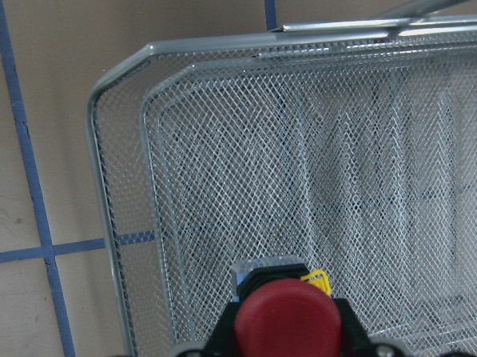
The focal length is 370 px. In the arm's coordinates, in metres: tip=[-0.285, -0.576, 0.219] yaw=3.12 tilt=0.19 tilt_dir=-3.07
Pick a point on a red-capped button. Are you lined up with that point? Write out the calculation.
Red-capped button: at (288, 327)
Going straight down, the gripper lands at: (284, 321)
Gap right in the image ≈ -0.005 m
Gap up in the image ≈ 0.010 m
Image right, in the arm's axes = (cos(yaw), sin(yaw)) = (cos(3.12), sin(3.12)) = (-1.000, 0.022)
Image up, in the arm's axes = (-sin(yaw), cos(yaw)) = (-0.022, -1.000)
Move = gap right × image right + gap up × image up = -0.005 × (-1.000, 0.022) + 0.010 × (-0.022, -1.000) = (0.005, -0.010) m
Target = tip + move = (-0.285, -0.576) + (0.005, -0.010) = (-0.280, -0.586) m
Length of the move = √(0.005² + (-0.010)²) = 0.011 m
Lined up (within 0.02 m)? 0.011 < 0.02, so yes
